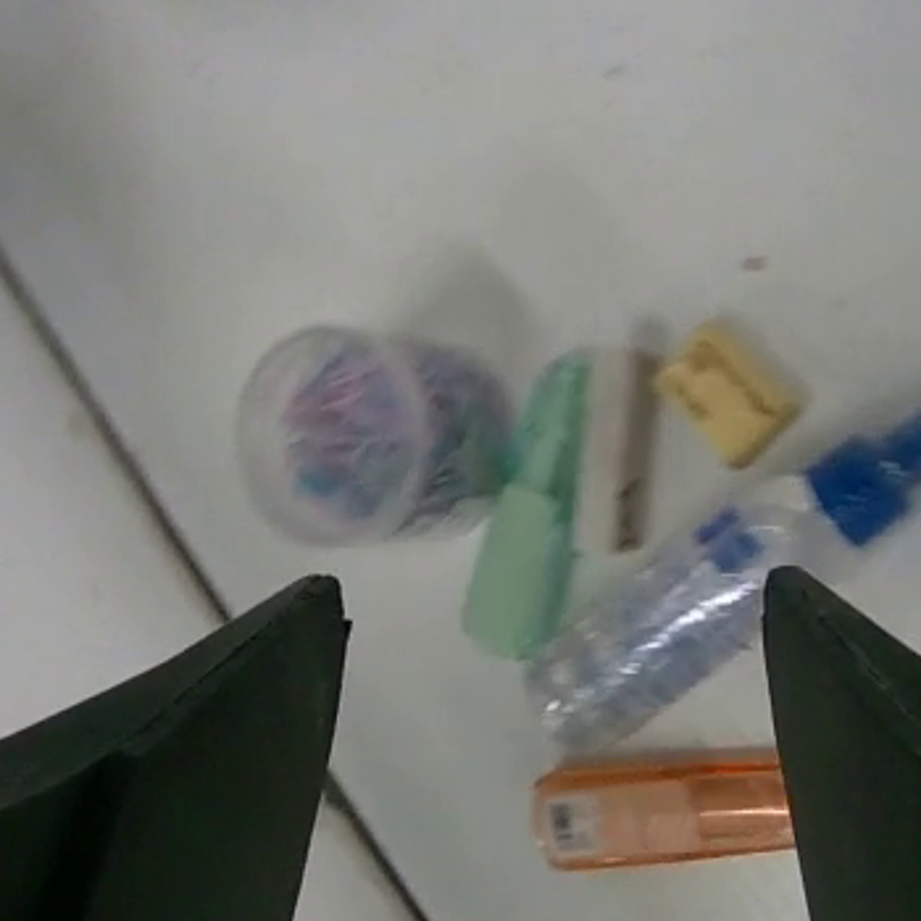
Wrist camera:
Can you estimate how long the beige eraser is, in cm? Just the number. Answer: 3.2
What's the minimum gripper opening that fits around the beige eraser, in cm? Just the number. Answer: 2.2
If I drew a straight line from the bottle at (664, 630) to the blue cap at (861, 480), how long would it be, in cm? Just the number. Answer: 6.0
